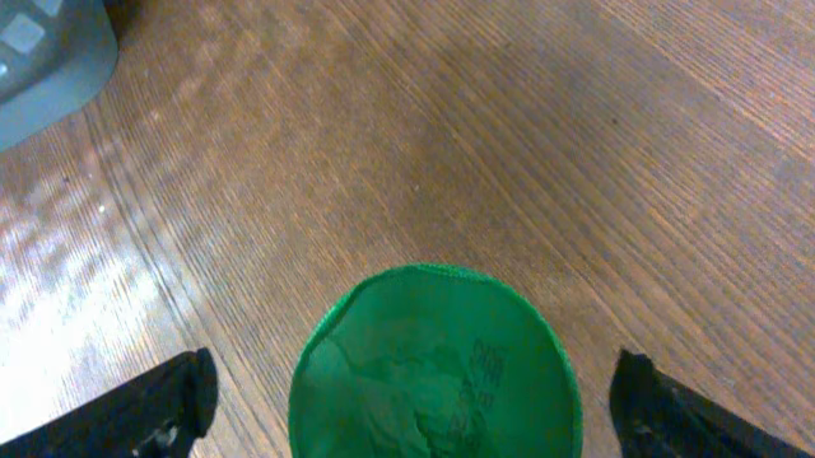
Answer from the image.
How far past the fingertips, in the pointing direction, is the grey basket @ [57, 40]? Answer in a sentence. -> The axial distance from the jaws to the grey basket @ [57, 40] is 17.6cm.
Lateral offset, tool tip to the grey basket @ [57, 40]? Answer in a sentence. -> I need to move sideways to line up with the grey basket @ [57, 40], and the move is 19.3cm left.
Report the grey basket @ [57, 40]'s offset above or below the gripper's aim line in the tool frame. Answer in a sentence. -> In the gripper frame, the grey basket @ [57, 40]'s up/down displacement from the approach line is 7.2cm up.
